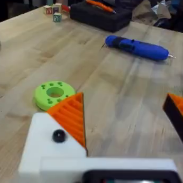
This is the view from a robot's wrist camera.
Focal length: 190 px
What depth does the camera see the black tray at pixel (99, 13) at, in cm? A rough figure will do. 77cm
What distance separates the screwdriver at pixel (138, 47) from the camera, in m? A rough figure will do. 0.62m
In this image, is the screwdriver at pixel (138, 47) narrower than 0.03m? no
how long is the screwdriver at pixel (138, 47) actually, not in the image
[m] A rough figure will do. 0.24m
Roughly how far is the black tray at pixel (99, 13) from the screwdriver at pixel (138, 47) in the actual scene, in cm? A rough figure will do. 25cm
